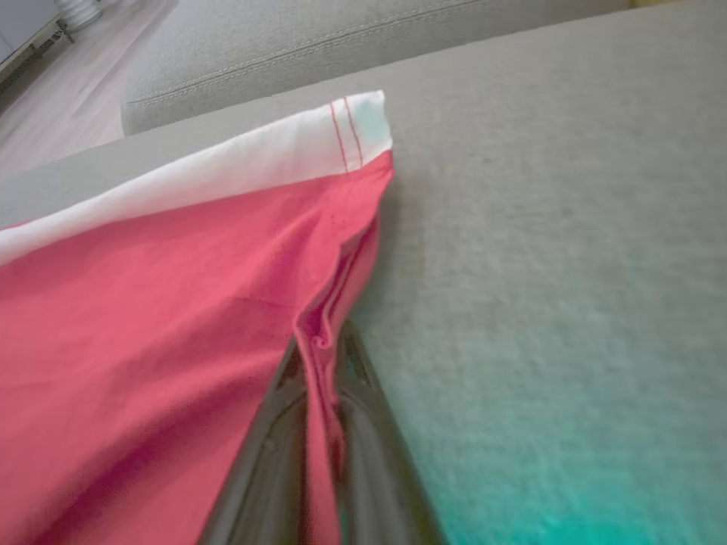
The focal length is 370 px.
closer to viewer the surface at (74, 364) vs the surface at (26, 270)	the surface at (74, 364)
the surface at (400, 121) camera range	16.7 cm
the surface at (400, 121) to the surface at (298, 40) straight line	27.0 cm
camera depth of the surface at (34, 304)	14.2 cm
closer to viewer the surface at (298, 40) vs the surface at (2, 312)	the surface at (2, 312)
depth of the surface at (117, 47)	187.4 cm
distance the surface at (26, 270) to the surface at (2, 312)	2.1 cm
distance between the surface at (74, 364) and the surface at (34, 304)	5.1 cm
